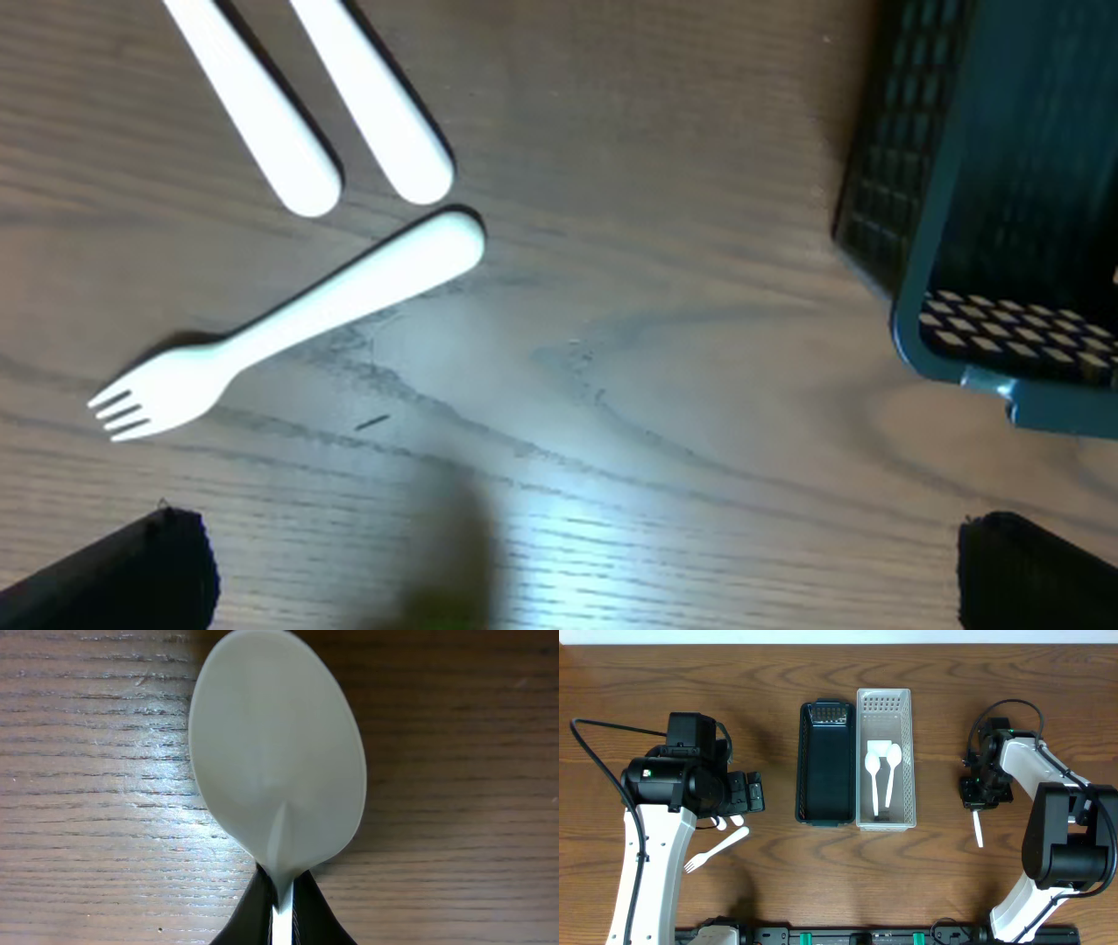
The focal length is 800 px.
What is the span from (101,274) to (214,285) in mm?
40

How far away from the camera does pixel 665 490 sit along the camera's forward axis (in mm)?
325

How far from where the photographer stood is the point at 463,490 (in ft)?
1.049

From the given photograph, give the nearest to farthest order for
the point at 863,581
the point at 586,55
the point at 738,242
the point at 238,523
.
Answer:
the point at 586,55, the point at 738,242, the point at 238,523, the point at 863,581

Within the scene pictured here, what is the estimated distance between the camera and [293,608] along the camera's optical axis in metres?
0.330

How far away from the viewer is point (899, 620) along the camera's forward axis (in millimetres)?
349

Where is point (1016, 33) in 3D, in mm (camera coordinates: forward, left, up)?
(277, -164, 101)

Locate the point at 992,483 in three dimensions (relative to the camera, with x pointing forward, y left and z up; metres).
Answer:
(0.333, -0.181, -0.070)

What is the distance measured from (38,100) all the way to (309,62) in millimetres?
92

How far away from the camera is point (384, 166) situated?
11.01 inches

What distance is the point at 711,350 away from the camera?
0.309 metres

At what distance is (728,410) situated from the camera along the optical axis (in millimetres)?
316

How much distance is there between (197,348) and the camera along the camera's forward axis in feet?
0.968

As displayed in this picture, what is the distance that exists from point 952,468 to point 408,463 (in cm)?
22.1

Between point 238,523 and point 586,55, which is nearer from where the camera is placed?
point 586,55

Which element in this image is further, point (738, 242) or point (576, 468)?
point (576, 468)

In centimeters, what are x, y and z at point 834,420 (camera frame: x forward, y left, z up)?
(32.0, -11.0, -4.2)

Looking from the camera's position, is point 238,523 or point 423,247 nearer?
point 423,247

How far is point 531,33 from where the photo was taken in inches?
10.71

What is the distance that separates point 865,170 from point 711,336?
8.3 centimetres

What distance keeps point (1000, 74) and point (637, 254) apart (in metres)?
0.147

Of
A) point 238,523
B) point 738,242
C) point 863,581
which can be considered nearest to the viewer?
point 738,242

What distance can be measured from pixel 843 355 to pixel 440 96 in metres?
0.182
